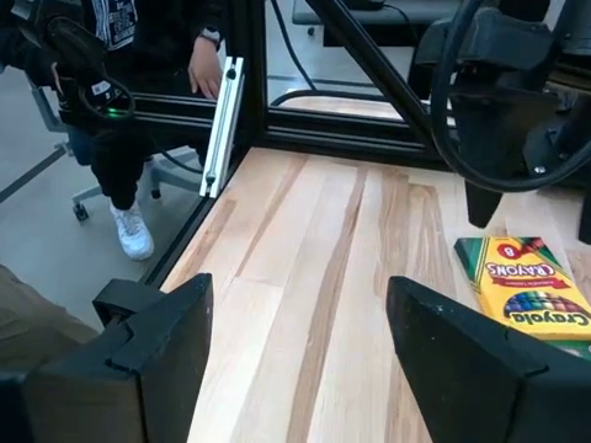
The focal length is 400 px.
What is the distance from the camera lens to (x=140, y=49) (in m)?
1.237

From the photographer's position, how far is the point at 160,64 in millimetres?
1278

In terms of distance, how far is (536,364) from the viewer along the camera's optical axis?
0.208 feet

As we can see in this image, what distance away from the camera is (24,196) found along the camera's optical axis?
1.766 metres

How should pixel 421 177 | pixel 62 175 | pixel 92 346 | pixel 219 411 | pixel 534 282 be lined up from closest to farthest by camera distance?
1. pixel 92 346
2. pixel 219 411
3. pixel 534 282
4. pixel 421 177
5. pixel 62 175

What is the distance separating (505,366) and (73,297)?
1.531 meters

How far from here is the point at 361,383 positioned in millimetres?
265

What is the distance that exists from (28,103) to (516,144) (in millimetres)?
3088

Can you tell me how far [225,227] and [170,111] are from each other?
9.44 inches

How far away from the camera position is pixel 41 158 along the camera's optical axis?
2012 mm

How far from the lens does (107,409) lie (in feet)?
0.158

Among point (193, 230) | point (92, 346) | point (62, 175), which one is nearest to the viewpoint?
point (92, 346)

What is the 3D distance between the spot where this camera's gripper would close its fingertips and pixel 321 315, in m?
0.203

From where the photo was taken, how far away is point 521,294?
310 mm

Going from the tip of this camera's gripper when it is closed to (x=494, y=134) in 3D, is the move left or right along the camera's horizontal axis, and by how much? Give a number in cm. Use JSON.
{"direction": "right", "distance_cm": 9.7}

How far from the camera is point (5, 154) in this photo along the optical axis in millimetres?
2046

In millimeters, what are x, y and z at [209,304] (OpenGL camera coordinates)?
(-21, -20, -96)

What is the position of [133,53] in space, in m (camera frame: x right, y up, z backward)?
(-0.522, 0.541, -1.243)

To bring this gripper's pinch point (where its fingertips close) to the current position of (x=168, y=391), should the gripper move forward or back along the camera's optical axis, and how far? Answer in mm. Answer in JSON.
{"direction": "back", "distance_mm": 40}

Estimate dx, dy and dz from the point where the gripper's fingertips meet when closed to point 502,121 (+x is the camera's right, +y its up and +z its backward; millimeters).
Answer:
(98, 67, -90)

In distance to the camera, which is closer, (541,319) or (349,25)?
(541,319)

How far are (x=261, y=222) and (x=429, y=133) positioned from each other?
0.657ft

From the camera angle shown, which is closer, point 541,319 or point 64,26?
point 541,319

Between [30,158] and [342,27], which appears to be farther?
[30,158]

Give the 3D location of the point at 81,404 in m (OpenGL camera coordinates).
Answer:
(-0.024, -0.020, -0.042)

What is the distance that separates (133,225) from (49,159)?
38.26 inches

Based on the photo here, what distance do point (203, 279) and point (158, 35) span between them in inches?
52.85
